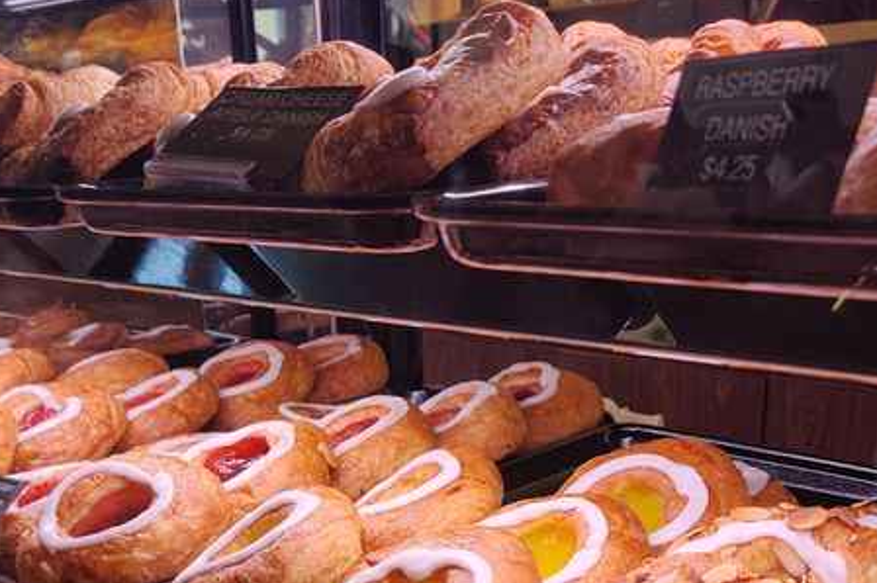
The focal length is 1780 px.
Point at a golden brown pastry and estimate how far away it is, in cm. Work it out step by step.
Position in the image: (437, 104)
Opposite edges: (306, 190), (553, 26)
Apparent size = sqrt((553 - 306)^2 + (190 - 26)^2) = 296 px
Real size: about 11.6 cm
Depth = focal length * real size / apparent size = 1780 * 11.6 / 296 = 69.8 cm
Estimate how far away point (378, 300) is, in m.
0.746
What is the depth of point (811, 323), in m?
0.571
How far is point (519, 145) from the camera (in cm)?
70.0
